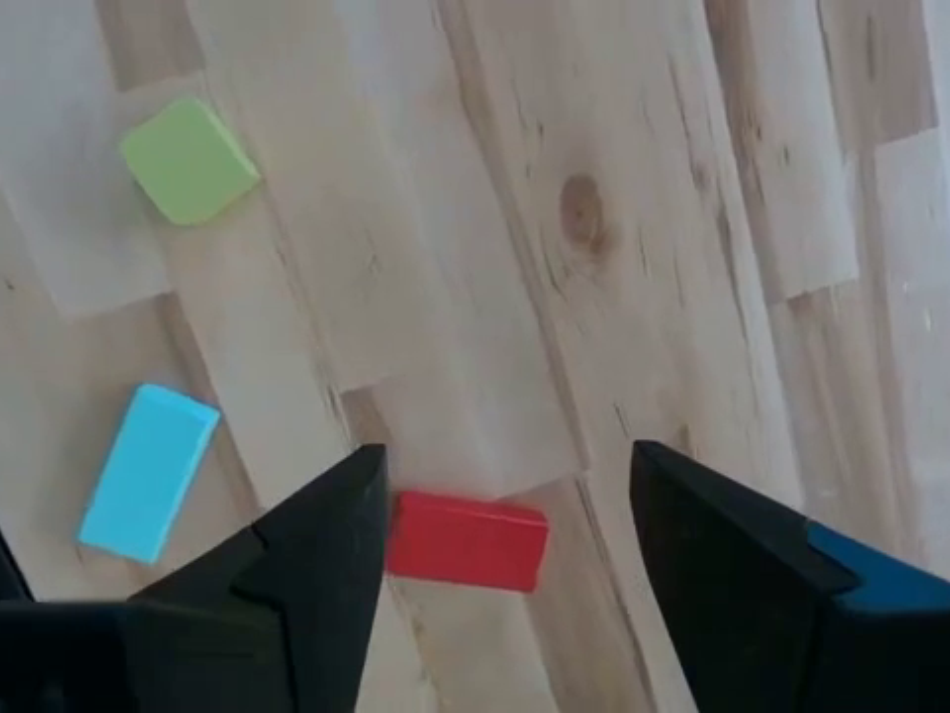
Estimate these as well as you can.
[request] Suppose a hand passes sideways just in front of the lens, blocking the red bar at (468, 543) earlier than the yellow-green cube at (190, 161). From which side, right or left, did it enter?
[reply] right
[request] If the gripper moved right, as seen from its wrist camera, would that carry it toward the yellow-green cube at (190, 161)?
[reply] no
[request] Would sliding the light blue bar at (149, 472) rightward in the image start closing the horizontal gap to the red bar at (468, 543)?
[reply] yes
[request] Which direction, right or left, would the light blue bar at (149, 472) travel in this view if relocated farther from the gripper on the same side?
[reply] left
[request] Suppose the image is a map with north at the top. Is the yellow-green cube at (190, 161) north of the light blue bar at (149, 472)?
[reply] yes
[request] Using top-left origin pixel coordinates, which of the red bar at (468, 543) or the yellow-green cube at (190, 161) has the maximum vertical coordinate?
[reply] the red bar
